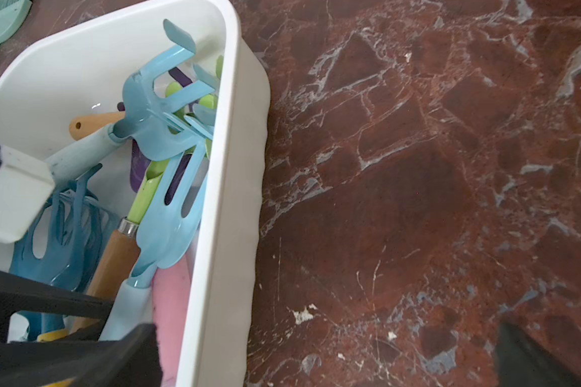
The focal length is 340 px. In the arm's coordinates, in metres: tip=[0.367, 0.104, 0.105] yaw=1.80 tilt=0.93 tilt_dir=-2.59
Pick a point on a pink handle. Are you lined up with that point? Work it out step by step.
Pink handle: pixel (171, 281)
Spot straight below the gripper: (396, 321)
Offset right in the picture ≈ -0.135 m
Offset up in the picture ≈ 0.018 m
Picture right, in the arm's axes = (cos(yaw), sin(yaw)) = (cos(1.80), sin(1.80)) = (-0.227, 0.974)
Picture up, in the arm's axes = (-sin(yaw), cos(yaw)) = (-0.974, -0.227)
Move = offset right · picture right + offset up · picture up = -0.135 · (-0.227, 0.974) + 0.018 · (-0.974, -0.227) = (0.013, -0.136) m
New position = tip + move = (0.367, 0.104) + (0.013, -0.136) = (0.380, -0.032) m
Length of the move = √(0.013² + (-0.136)²) = 0.137 m
Lined up (within 0.02 m)? 0.137 ≥ 0.02, so no
